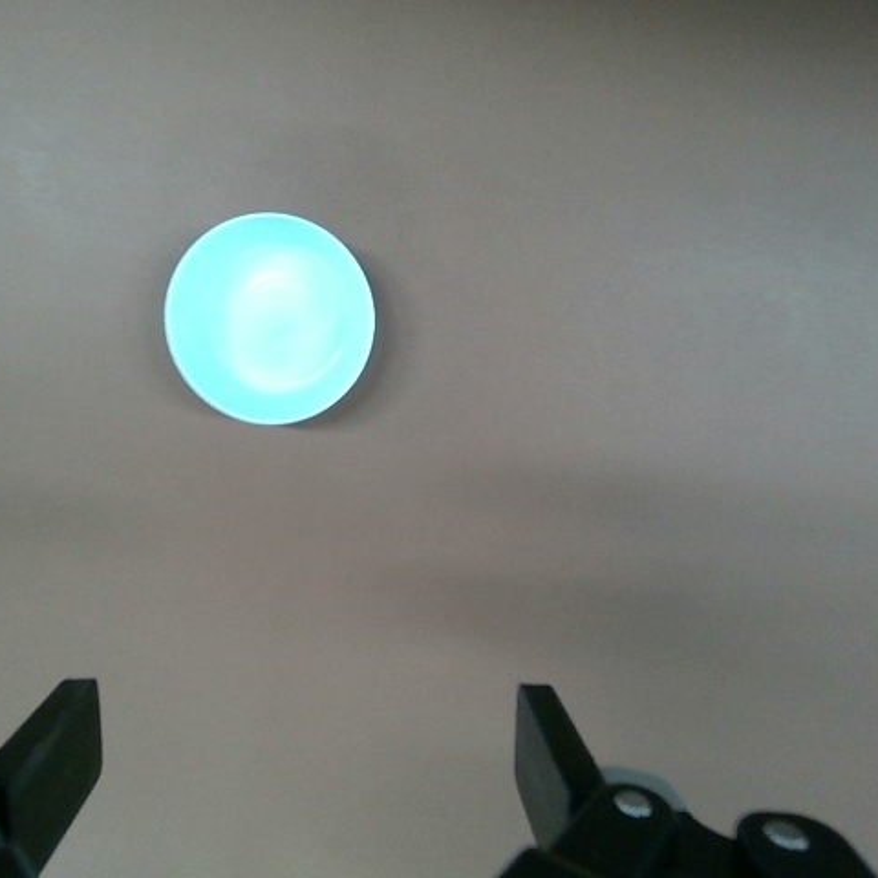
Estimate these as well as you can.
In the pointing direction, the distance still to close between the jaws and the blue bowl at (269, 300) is 11 inches.
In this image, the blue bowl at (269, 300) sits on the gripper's left.
